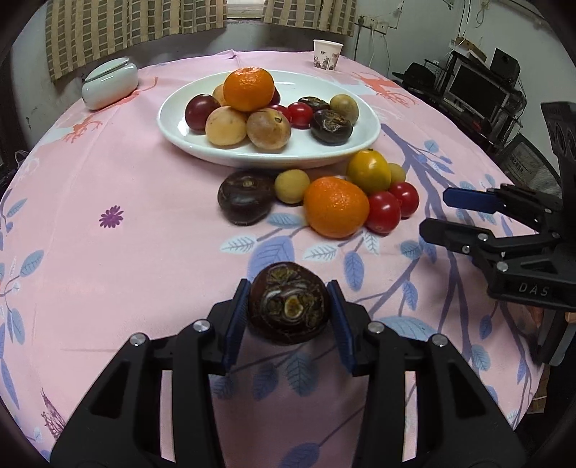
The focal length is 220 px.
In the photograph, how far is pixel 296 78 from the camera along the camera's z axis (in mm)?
295

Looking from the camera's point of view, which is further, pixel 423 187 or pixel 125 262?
pixel 423 187

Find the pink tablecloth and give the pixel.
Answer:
[107, 259]

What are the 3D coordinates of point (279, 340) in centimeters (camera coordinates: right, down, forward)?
(-0.4, 5.6, 10.1)

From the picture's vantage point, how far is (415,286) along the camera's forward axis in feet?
0.451

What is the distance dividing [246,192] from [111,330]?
131 millimetres

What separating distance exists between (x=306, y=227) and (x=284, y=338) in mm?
82

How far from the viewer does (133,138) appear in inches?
8.14

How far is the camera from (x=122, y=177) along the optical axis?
16.9cm

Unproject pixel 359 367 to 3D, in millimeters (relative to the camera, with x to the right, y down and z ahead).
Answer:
(25, 48, 62)

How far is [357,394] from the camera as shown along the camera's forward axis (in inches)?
3.62

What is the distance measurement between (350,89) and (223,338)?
45.6cm

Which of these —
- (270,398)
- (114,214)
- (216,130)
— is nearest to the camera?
(270,398)

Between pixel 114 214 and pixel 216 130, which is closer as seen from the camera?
pixel 114 214

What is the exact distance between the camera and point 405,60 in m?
1.002

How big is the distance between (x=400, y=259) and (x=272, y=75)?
32.4 centimetres

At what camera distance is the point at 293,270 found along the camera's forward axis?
109 millimetres

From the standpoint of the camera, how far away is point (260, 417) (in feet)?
0.267

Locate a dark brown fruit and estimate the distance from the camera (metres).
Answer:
(288, 303), 0.100 metres

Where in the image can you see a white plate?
(360, 138)
